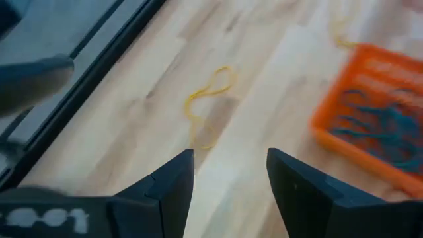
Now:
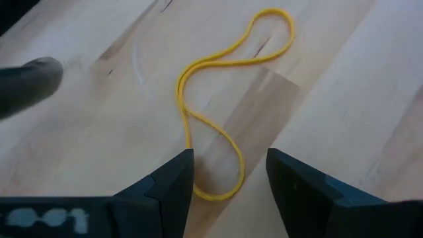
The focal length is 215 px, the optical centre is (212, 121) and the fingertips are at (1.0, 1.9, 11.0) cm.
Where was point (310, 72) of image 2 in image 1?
[242, 93]
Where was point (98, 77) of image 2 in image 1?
[146, 108]
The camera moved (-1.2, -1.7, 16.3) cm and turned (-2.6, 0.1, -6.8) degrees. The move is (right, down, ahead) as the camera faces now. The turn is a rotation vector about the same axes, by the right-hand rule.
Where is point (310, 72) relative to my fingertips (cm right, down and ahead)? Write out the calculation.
Match in image 1: (242, 93)
Lens distortion: small
With the camera's turn undone = (242, 93) rotated by (2.6, -0.1, 6.8) degrees = (246, 87)
Shift in x = 246 - 310 = -64 px
Pixels from centre = 246 - 212 = 34 px
Depth = (focal length * move right - pixels from centre * move ahead) / shift = (215 * (-1.2) - 34 * 16.3) / (-64) = (-258 - 554.2) / (-64) = -812.2 / (-64) = 12.7 cm
Right of the camera = (x - centre x) * depth / focal length = (310 - 212) * 12.7 / 215 = 5.8 cm
Down from the camera = (y - centre y) * depth / focal length = (72 - 121) * 12.7 / 215 = -2.9 cm
From the fingertips = (right, down, depth) - fingertips = (5.8, -2.9, 12.7) - (1.0, 1.9, 11.0) = (4.8, -4.8, 1.7) cm
Would closing now pinch that exact spot? no
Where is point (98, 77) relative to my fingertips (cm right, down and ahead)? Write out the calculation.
Match in image 1: (146, 108)
Lens distortion: small
With the camera's turn undone = (146, 108) rotated by (2.6, -0.1, 6.8) degrees = (148, 90)
Shift in x = 148 - 98 = 50 px
Pixels from centre = 148 - 212 = -64 px
Depth = (focal length * move right - pixels from centre * move ahead) / shift = (215 * (-1.2) - (-64) * 16.3) / 50 = (-258 - (-1043.2)) / 50 = 785.2 / 50 = 15.7 cm
Right of the camera ≈ -8.5 cm
Down from the camera ≈ -3.3 cm
From the fingertips = (right, down, depth) - fingertips = (-8.5, -3.3, 15.7) - (1.0, 1.9, 11.0) = (-9.5, -5.2, 4.7) cm
Would closing now pinch that exact spot? no
